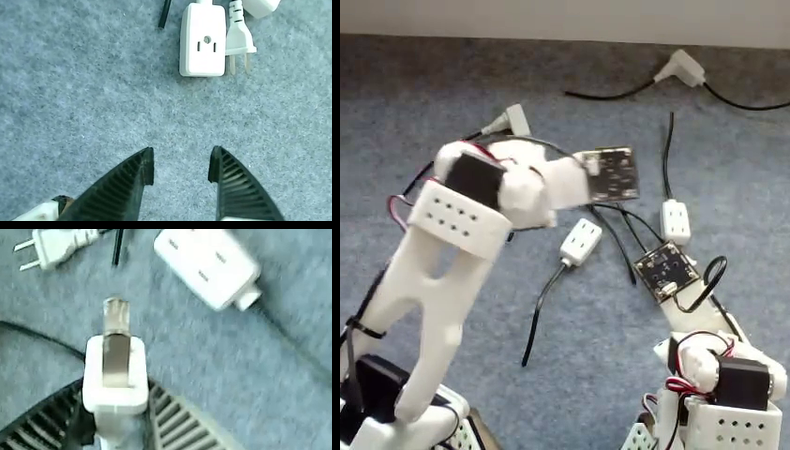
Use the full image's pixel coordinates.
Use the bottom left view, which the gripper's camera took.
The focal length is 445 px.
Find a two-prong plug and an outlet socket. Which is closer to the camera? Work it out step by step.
Two-prong plug: pixel (115, 359), depth ≈ 11.9 cm
Outlet socket: pixel (207, 254), depth ≈ 21.5 cm
Depths: 11.9 < 21.5
Closer: two-prong plug
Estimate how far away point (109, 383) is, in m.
0.119
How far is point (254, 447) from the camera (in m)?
0.241
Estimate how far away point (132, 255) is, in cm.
25.0
